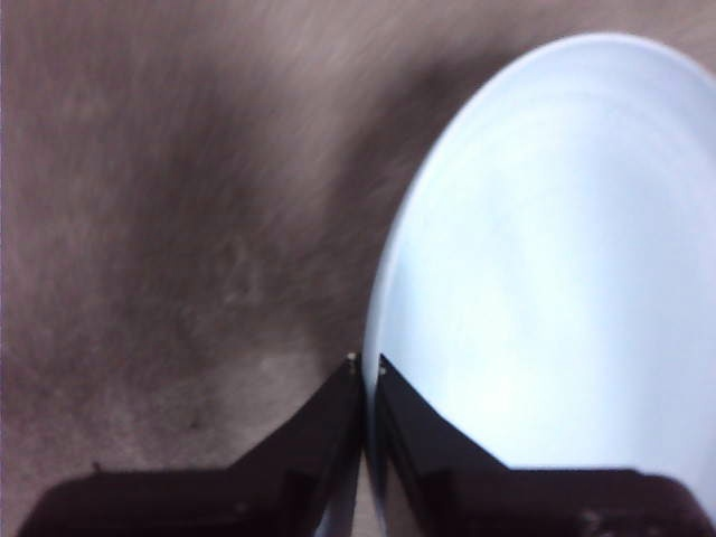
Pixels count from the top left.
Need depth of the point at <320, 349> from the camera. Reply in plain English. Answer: Roughly 17.4 cm.
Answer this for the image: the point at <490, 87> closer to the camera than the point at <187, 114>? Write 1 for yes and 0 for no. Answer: 1
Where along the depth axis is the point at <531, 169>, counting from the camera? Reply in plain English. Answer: I'd say 16.7 cm.
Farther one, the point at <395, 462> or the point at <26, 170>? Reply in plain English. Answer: The point at <26, 170>, it's more distant.
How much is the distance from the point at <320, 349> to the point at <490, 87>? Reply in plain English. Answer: The distance is about 9.9 cm.
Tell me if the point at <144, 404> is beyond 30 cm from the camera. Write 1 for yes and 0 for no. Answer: 0
